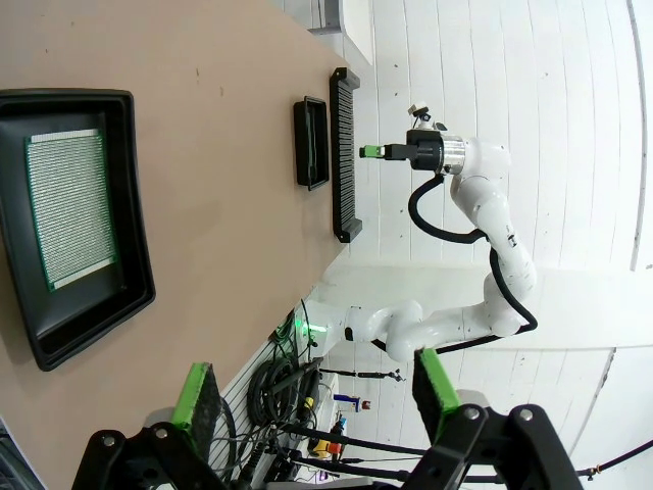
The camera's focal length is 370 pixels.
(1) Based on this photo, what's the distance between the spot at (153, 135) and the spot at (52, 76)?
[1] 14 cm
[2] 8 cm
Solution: [1]
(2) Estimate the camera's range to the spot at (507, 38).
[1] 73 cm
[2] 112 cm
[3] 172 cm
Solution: [3]
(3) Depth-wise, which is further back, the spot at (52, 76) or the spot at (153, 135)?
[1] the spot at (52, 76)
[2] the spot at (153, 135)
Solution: [2]
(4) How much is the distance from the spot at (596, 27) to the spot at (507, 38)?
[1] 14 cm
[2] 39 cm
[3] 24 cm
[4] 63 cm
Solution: [4]
